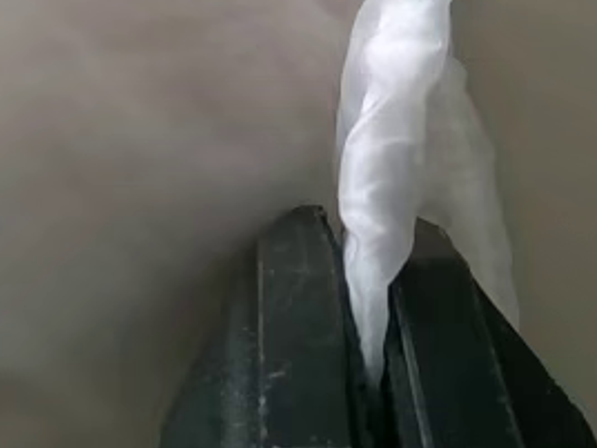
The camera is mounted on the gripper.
The range from the camera to the spot at pixel (402, 424) is 6 centimetres.
The spot at pixel (261, 364) has a depth from the camera of 7 centimetres.
In camera coordinates, the spot at pixel (32, 228) has a depth of 8 centimetres.
The distance between the lens and the spot at pixel (67, 241) is 8 centimetres.
The range from the camera to the spot at pixel (591, 442) is 7 centimetres.
Relative to the camera, the spot at pixel (355, 295) sits at a depth of 7 centimetres.
The estimated depth of the spot at pixel (399, 3) from the camera is 8 centimetres.
